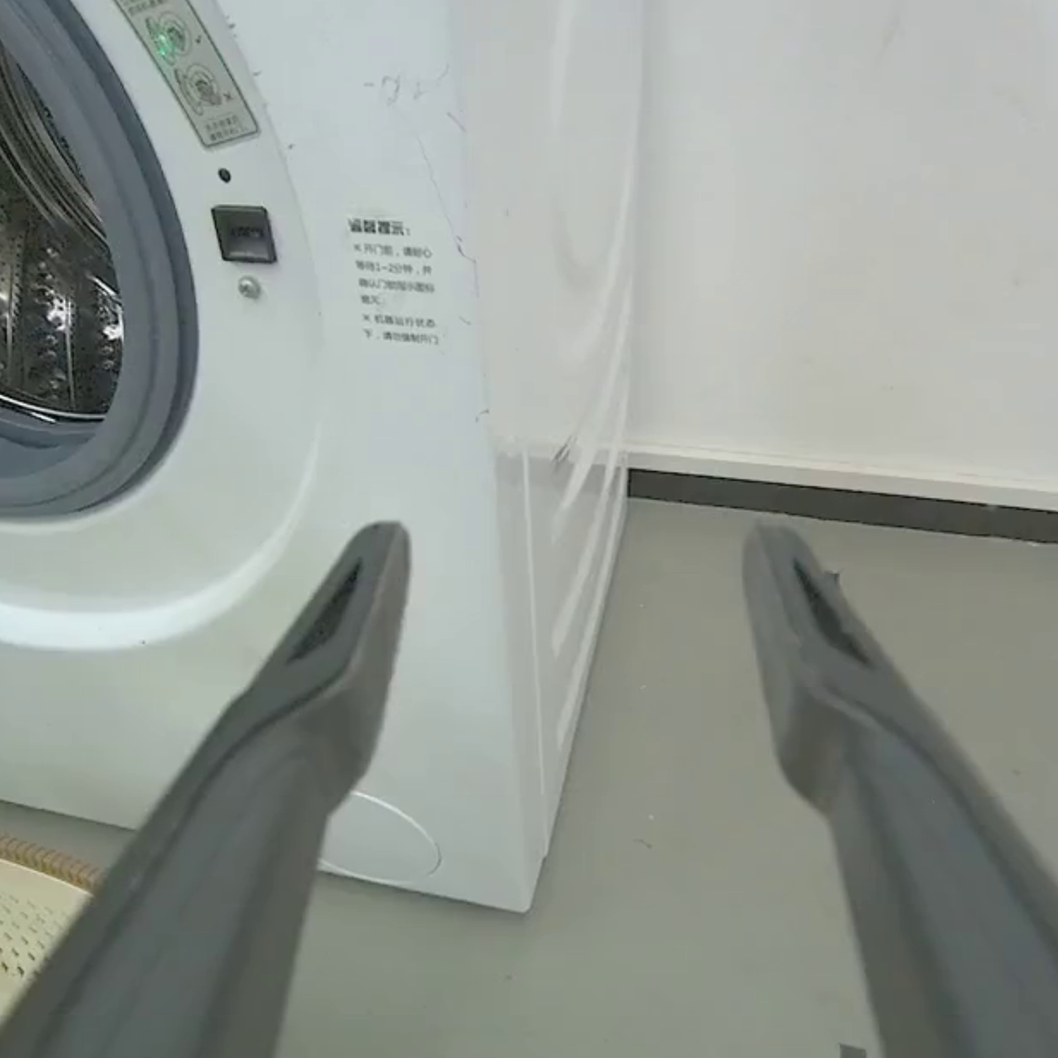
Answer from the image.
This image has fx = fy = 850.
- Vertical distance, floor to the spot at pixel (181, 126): 52.3 cm
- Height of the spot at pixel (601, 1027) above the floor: 0.0 cm
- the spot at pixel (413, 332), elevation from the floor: 45.7 cm
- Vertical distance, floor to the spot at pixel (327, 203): 50.3 cm
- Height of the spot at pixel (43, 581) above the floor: 26.9 cm
